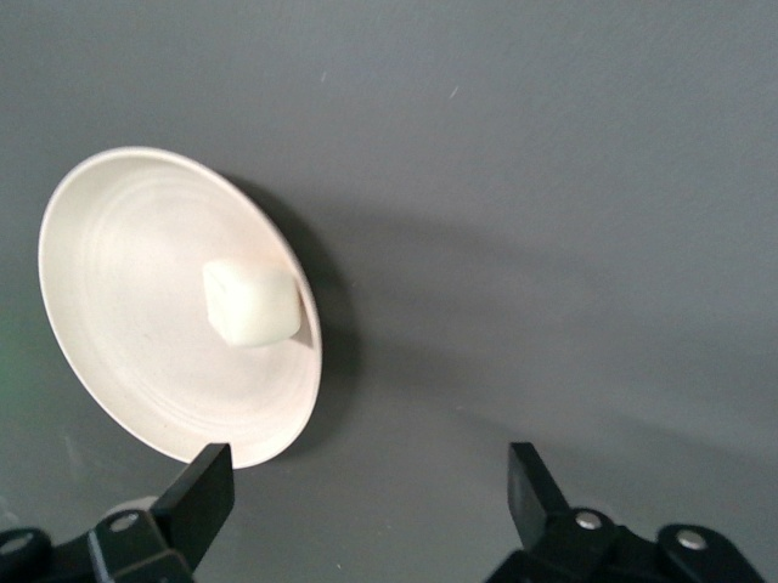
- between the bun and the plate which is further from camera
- the plate
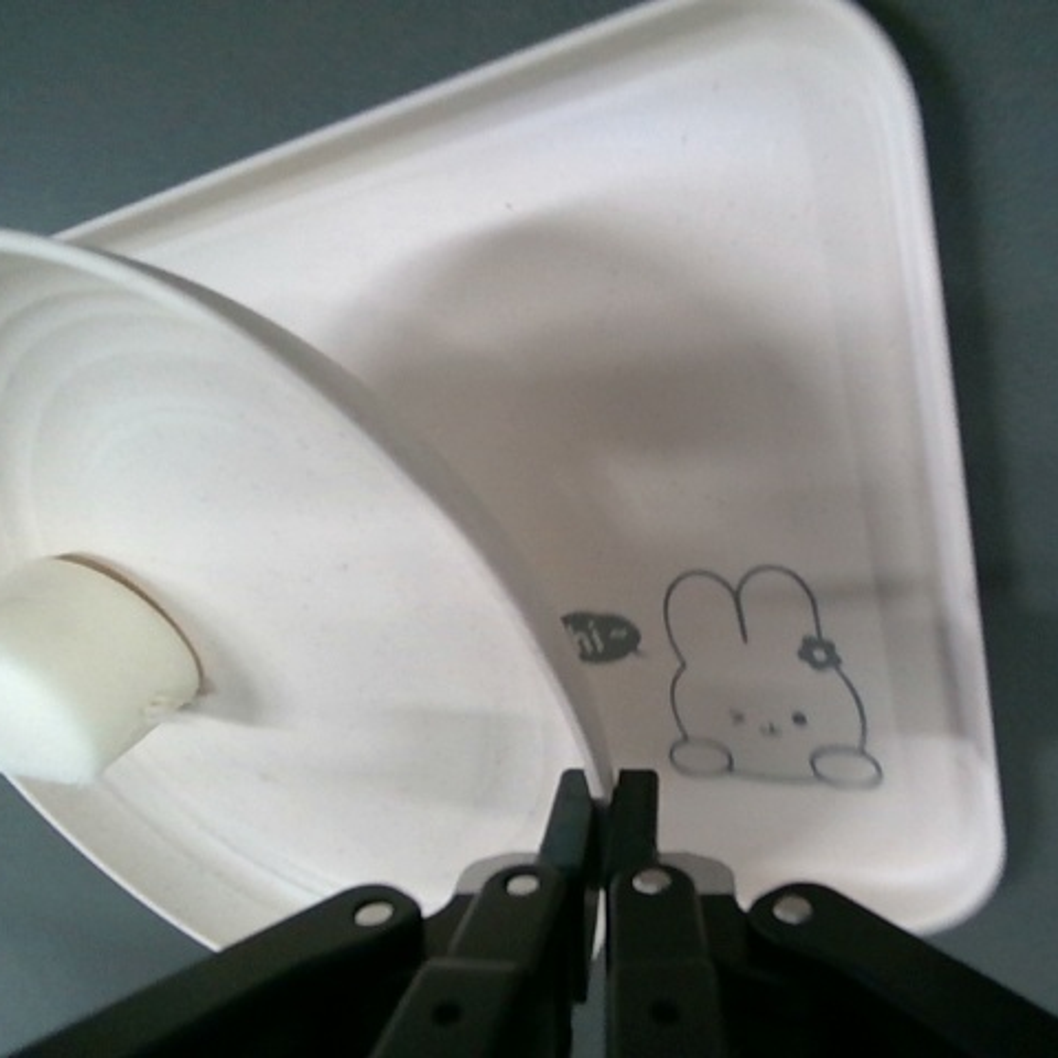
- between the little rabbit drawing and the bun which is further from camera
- the little rabbit drawing
